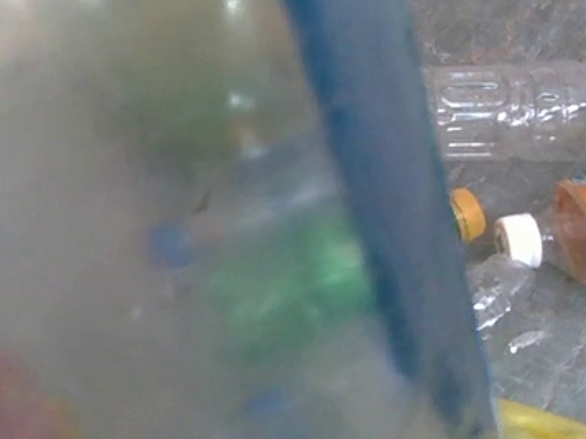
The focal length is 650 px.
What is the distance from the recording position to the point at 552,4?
0.511 metres

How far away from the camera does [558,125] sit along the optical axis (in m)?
0.385

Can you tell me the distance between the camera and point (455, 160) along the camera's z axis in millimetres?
403

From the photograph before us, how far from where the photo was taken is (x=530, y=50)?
485 mm

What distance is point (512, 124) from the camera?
0.385m

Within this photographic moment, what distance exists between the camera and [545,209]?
1.235 feet

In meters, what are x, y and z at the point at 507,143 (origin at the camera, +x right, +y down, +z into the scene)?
(0.129, -0.046, 0.392)

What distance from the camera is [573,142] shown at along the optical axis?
1.286 ft

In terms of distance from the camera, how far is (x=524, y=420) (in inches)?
3.29

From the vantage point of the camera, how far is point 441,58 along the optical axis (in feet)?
1.600
